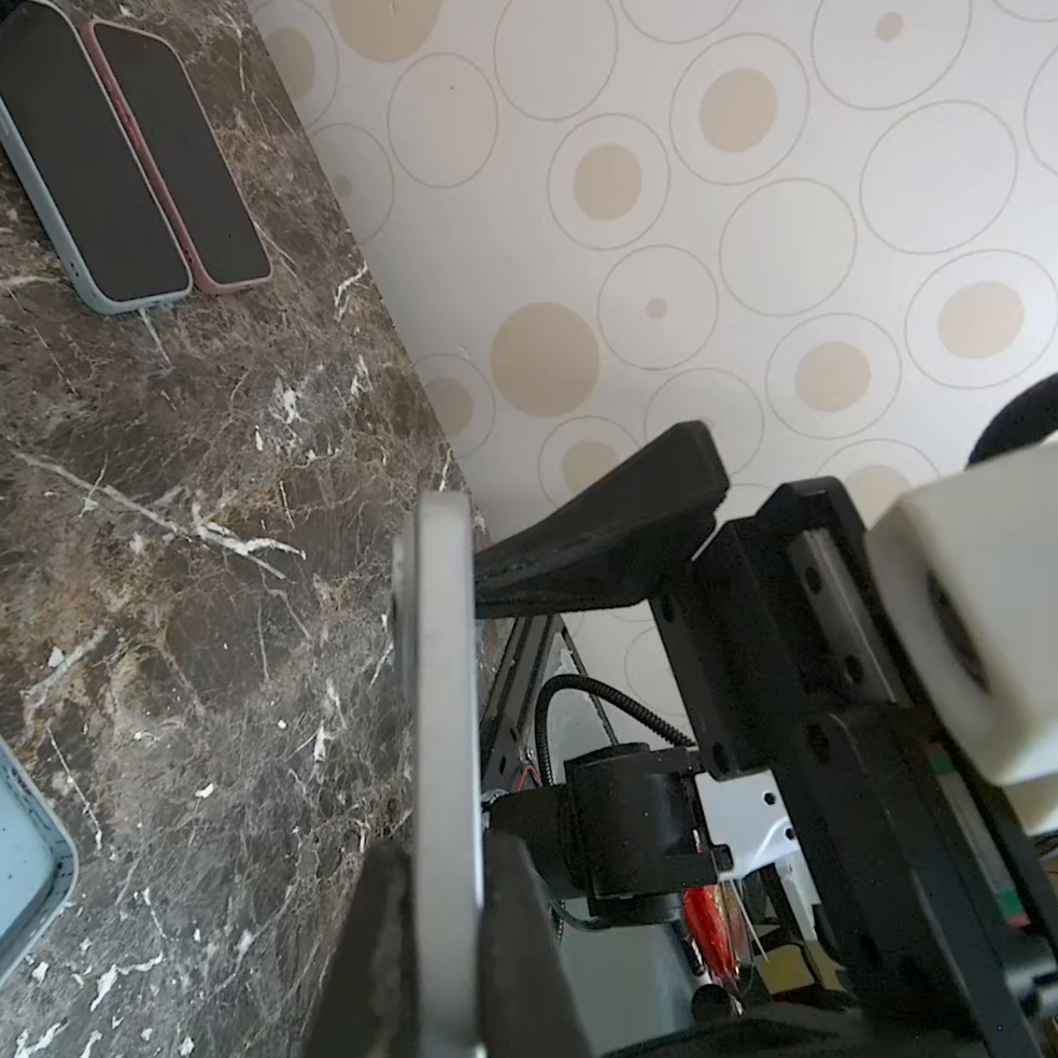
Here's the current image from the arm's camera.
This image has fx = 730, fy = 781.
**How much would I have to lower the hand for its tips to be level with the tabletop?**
~19.9 cm

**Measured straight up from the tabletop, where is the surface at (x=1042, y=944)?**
~26.7 cm

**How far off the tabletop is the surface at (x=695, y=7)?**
~30.6 cm

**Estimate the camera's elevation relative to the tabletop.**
~25.5 cm

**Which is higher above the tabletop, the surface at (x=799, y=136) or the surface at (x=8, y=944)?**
the surface at (x=799, y=136)

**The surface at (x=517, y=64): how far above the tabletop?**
~16.8 cm

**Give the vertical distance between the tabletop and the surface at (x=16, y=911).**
~0.0 cm

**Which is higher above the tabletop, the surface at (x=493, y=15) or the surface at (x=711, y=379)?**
the surface at (x=711, y=379)

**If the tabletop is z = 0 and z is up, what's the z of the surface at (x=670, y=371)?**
~19.3 cm

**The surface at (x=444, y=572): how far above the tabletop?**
~21.2 cm

